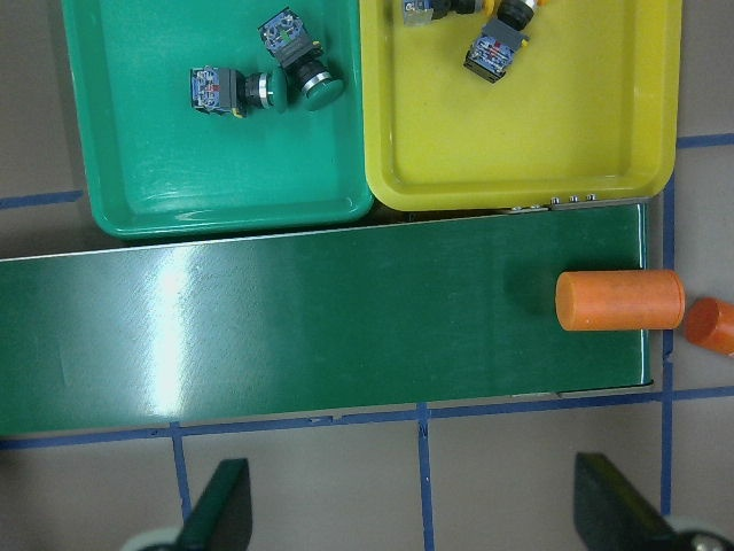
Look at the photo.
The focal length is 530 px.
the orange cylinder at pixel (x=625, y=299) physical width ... 2 inches.
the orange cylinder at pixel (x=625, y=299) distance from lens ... 16 inches.
